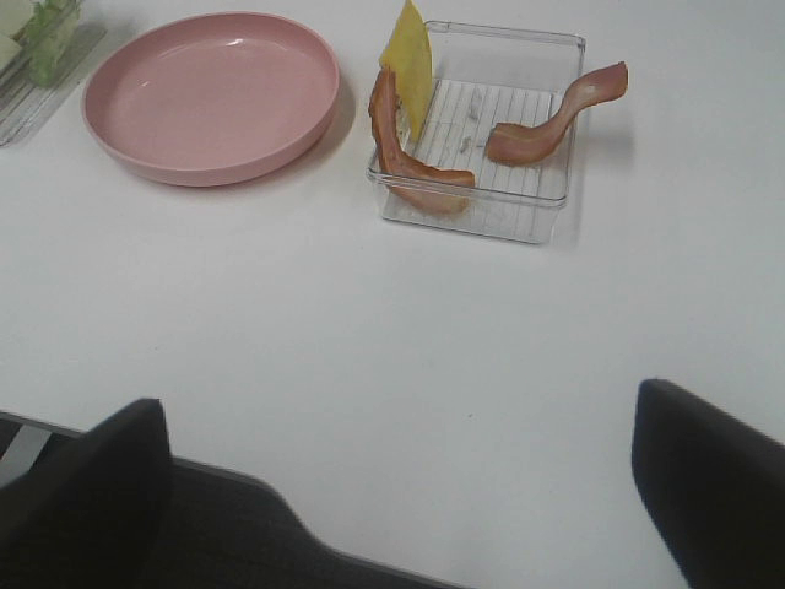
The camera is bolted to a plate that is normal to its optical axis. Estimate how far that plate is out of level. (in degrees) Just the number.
34
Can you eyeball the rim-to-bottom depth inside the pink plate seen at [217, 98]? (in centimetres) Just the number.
2.3
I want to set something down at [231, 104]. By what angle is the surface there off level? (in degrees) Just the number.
1
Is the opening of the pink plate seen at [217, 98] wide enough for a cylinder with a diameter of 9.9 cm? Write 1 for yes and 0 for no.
1
